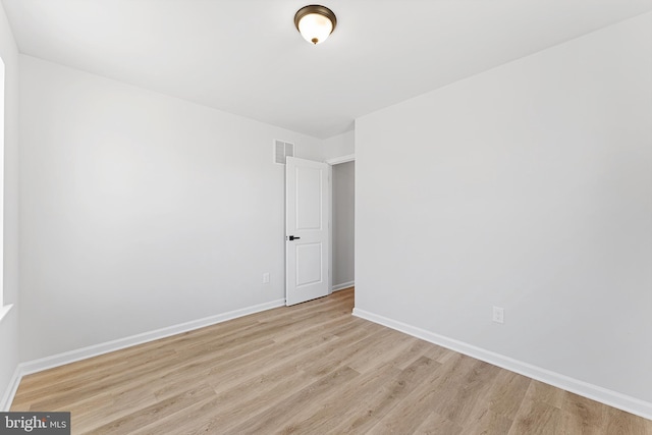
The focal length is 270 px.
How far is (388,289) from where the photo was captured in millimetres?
3086

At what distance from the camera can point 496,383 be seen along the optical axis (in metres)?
2.00

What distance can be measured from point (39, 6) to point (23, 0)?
6cm

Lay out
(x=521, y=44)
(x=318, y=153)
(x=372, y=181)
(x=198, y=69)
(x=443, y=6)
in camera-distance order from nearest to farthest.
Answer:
(x=443, y=6), (x=521, y=44), (x=198, y=69), (x=372, y=181), (x=318, y=153)

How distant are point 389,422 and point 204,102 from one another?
3354mm

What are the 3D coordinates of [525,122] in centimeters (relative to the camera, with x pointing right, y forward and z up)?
(158, 214, 75)

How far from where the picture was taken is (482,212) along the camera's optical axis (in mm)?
2371

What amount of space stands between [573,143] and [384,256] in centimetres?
189

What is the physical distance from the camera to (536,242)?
82.0 inches

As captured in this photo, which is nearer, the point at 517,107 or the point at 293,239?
the point at 517,107

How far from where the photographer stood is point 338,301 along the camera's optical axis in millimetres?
3986

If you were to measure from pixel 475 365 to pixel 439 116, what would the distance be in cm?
227

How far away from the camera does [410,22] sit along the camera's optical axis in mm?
1788

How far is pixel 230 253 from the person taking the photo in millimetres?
3309

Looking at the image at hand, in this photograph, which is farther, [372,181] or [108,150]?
[372,181]

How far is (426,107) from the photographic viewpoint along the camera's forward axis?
108 inches

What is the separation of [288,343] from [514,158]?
259 centimetres

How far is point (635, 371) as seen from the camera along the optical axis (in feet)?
5.61

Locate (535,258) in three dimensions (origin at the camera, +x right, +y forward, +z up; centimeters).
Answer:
(162, 209, -32)

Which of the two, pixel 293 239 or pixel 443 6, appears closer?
pixel 443 6

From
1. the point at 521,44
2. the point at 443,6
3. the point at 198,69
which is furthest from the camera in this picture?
the point at 198,69

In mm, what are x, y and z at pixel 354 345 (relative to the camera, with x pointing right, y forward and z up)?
(268, 2584, -1230)

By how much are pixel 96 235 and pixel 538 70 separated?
3928 millimetres
